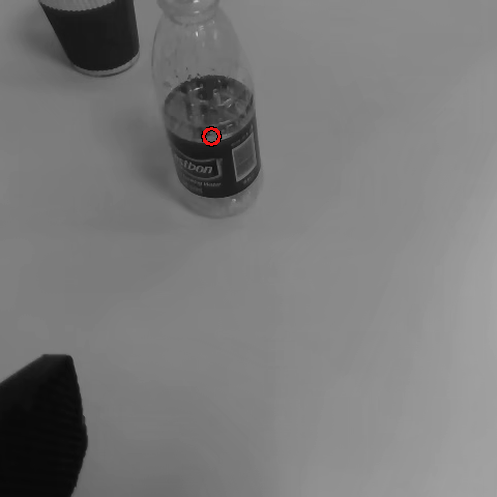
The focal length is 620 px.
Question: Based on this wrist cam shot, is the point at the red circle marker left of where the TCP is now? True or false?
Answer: true

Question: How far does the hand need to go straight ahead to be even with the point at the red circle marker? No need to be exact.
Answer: Close to 28 cm.

